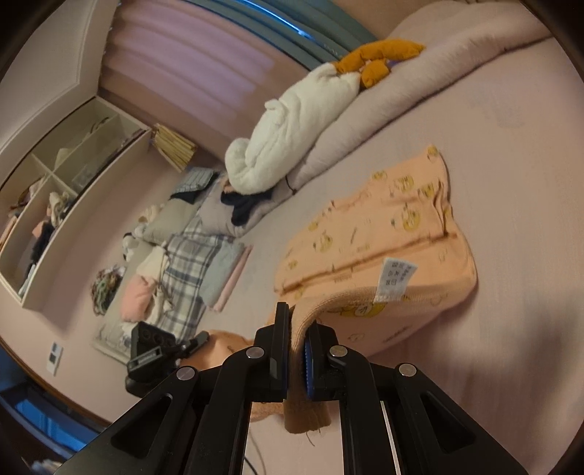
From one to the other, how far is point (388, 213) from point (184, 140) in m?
1.590

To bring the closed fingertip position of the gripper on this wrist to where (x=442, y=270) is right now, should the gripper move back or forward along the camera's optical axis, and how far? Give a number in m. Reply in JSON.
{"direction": "forward", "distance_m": 0.057}

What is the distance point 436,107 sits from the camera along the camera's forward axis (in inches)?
12.10

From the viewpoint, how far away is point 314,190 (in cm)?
60.9

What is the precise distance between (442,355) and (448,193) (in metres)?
0.190

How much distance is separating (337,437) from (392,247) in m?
0.226

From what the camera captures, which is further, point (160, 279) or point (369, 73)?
point (160, 279)

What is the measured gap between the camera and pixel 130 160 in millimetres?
1347

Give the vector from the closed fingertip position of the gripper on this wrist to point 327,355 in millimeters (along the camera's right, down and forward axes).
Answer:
(13, 4, -52)

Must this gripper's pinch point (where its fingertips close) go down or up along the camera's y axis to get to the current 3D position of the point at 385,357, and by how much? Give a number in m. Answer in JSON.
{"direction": "down", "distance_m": 0.069}

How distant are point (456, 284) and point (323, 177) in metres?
0.511

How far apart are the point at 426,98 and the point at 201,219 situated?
1.093 metres

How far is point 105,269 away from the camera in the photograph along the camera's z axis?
1036 millimetres

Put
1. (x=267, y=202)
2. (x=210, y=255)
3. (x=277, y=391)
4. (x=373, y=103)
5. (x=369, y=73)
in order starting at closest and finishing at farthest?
(x=277, y=391) → (x=373, y=103) → (x=369, y=73) → (x=267, y=202) → (x=210, y=255)

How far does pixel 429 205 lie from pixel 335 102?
0.485 meters

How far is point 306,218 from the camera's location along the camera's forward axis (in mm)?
548

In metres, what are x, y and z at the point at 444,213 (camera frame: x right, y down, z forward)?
(0.173, -0.039, 0.209)

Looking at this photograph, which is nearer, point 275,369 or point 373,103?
point 275,369

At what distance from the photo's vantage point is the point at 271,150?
1.974ft

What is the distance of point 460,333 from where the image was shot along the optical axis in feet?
0.450

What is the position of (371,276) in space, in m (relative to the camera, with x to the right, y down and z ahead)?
(0.101, 0.035, 0.269)

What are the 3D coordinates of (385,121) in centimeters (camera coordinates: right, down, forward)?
(22.2, -29.7, 42.8)

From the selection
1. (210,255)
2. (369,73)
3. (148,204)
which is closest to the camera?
(369,73)

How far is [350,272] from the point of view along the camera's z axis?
30.3 cm

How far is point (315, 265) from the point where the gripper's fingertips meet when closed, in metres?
0.238

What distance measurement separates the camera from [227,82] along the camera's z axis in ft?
3.650
